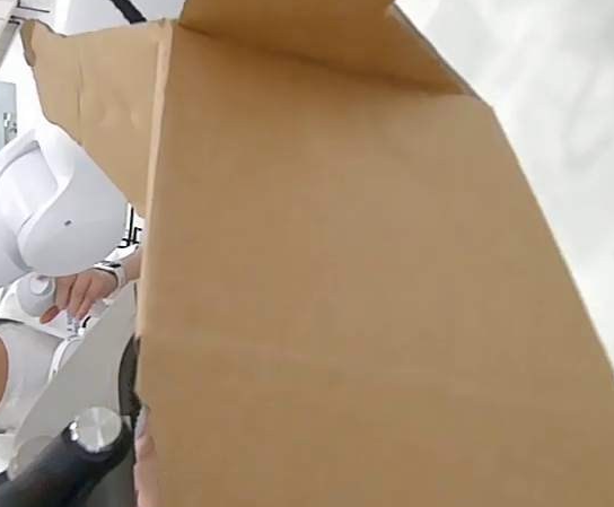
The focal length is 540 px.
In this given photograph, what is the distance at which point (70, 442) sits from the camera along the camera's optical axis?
75mm

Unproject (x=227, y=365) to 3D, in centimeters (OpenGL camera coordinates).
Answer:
(-1.0, -1.4, -6.9)

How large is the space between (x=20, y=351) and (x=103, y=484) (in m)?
0.783

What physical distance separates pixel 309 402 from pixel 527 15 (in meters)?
0.327

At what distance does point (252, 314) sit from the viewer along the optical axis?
75 mm

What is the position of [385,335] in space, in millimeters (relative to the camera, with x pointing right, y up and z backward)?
(11, -12, -81)

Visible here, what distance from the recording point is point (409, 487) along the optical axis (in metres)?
0.070

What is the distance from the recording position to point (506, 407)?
3.19 inches

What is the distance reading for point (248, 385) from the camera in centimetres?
6.8

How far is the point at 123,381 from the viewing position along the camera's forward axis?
8.8cm

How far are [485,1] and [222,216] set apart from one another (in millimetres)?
346

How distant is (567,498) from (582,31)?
0.280 meters

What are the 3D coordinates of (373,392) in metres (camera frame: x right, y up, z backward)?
(0.009, -0.019, -0.075)

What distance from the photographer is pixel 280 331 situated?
7.5 cm

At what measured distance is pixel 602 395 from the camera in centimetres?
8.7

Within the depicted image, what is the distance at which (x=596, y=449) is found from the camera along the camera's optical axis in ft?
0.268
